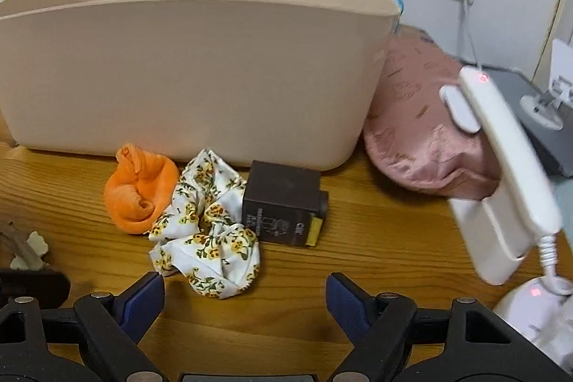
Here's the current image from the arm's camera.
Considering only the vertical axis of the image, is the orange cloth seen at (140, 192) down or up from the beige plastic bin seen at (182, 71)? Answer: down
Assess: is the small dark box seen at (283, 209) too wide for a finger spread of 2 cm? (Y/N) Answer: Y.
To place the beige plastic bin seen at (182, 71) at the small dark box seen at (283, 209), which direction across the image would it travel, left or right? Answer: right
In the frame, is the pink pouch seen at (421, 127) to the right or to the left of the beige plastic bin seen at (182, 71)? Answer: right
